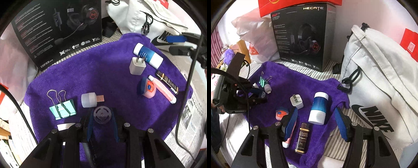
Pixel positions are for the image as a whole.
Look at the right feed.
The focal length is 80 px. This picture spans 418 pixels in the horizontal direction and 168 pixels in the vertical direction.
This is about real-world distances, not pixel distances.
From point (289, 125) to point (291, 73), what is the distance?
0.641ft

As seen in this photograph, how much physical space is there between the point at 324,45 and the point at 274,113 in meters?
0.238

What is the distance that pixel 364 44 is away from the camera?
101mm

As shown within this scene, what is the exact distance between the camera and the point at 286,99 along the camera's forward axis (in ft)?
0.716

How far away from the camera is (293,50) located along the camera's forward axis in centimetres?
26.2

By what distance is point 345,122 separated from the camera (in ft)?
0.252

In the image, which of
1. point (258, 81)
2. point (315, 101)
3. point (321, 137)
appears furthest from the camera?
point (258, 81)

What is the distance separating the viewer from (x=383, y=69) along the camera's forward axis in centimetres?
10.5

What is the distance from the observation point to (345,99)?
0.581 feet

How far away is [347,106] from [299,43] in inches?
9.34

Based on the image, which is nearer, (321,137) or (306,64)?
(321,137)

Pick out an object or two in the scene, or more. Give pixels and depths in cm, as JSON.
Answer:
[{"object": "plastic bag", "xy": [256, 38], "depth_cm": 19.2}, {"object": "black headset box", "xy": [301, 38], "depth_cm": 20.9}, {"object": "tube", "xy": [318, 108], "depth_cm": 17.0}, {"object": "white Nike backpack", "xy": [379, 77], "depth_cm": 11.3}]

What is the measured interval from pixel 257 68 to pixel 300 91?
287 millimetres

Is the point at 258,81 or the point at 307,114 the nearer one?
the point at 307,114

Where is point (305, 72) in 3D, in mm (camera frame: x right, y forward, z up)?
(-39, 289, 56)

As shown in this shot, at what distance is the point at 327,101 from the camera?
0.615 ft

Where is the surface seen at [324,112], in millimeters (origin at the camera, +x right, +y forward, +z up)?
(18, 169, -53)

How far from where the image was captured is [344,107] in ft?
0.680
